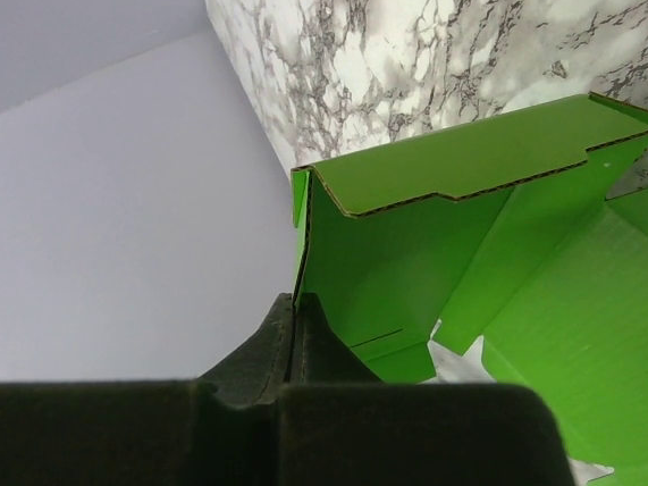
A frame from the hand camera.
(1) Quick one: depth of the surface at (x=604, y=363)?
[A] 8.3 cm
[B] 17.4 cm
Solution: [B]
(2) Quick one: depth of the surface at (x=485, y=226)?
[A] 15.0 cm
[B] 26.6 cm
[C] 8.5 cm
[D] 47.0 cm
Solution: [A]
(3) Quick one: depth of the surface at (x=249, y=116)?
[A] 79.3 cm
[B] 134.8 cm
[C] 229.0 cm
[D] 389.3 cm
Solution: [A]
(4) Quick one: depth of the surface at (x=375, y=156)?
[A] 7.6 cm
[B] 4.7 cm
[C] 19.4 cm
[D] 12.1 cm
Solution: [D]
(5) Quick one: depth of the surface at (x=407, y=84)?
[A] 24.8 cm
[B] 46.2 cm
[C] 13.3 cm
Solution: [A]
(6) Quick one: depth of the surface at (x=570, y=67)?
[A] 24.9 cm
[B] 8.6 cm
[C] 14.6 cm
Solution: [C]
